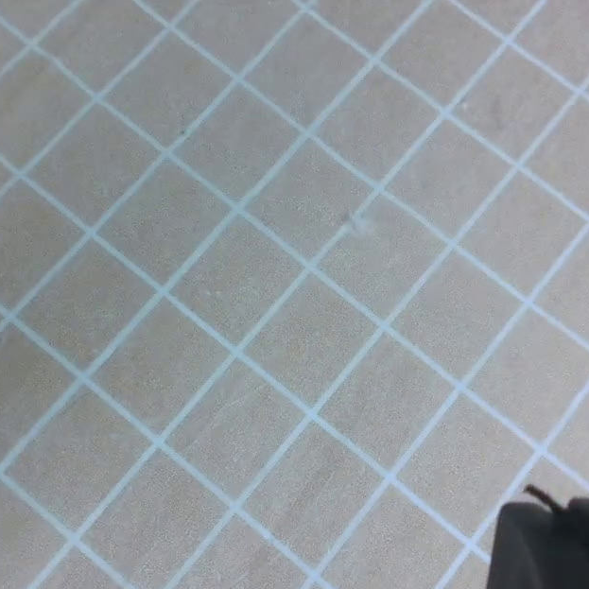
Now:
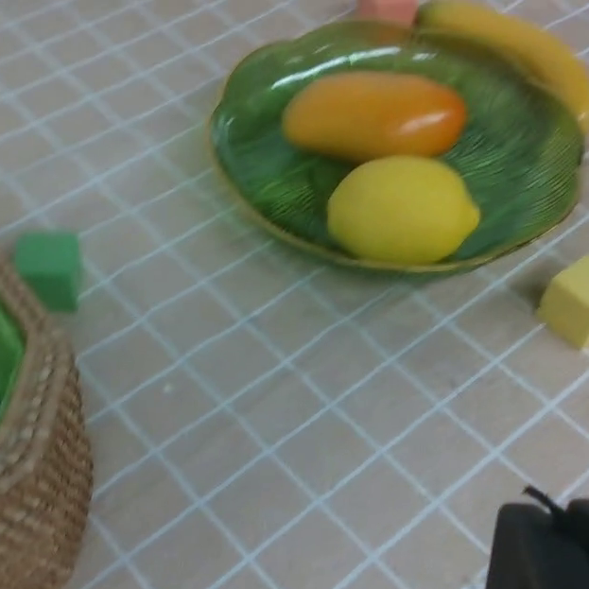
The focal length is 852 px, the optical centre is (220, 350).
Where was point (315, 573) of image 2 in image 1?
[169, 236]
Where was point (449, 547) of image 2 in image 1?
[322, 183]
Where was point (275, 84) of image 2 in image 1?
out of view
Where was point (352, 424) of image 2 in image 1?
[196, 48]
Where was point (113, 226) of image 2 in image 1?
out of view
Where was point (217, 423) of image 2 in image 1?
[27, 69]
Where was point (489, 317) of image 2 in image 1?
out of view
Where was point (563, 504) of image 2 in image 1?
on the gripper
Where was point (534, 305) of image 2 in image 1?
out of view
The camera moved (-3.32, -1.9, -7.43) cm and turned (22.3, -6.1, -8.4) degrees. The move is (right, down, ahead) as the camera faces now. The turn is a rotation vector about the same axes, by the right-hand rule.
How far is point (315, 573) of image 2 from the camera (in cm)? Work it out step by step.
In image 1: (169, 236)
Lens distortion: small
With the camera's turn undone = (169, 236) rotated by (-22.3, 6.1, 8.4) degrees = (253, 573)
Disparity in x = 253 - 315 = -62 px
Pixels from centre = 253 - 220 = 33 px
Depth = (focal length * move right - pixels from centre * move ahead) / disparity = (852 * (-3.32) - 33 * (-7.43)) / (-62) = (-2828.64 - (-245.19)) / (-62) = -2583.45 / (-62) = 41.7 cm
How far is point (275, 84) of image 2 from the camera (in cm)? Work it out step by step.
In image 1: out of view, so can't triangulate
Estimated depth ~ 61.7 cm
